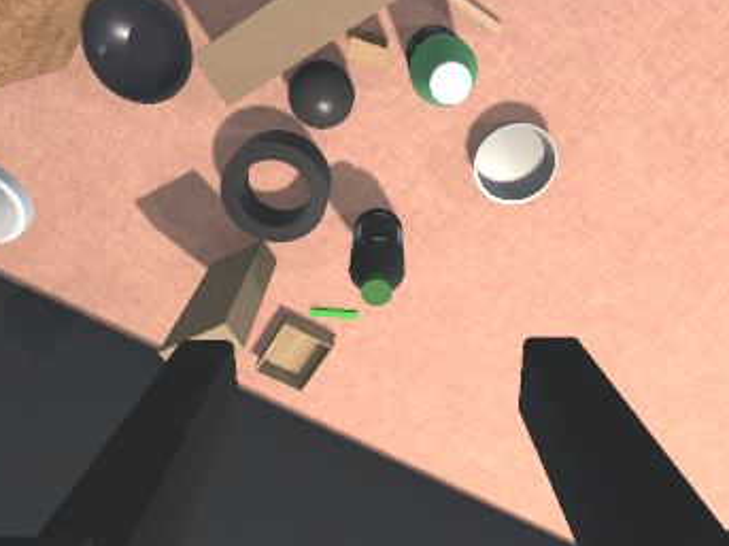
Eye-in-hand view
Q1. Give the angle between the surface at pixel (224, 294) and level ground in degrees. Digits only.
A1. 90

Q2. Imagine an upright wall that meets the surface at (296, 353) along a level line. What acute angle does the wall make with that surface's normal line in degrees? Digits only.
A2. 0

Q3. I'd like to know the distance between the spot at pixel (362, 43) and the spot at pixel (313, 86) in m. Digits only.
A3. 0.066

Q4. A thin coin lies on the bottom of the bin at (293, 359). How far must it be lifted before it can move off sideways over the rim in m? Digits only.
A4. 0.026

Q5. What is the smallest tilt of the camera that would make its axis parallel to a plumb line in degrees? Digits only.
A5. 30

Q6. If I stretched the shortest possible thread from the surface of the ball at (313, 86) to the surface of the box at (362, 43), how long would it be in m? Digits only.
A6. 0.018

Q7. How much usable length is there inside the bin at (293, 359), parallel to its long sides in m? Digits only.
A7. 0.084

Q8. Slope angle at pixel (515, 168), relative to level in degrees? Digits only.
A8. 0

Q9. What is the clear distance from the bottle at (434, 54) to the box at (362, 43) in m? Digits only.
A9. 0.021

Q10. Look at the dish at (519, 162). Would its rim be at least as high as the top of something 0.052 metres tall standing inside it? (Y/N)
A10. N

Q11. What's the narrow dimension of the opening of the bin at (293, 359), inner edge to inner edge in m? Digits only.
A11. 0.066

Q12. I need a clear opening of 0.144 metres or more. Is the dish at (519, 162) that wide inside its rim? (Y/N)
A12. N

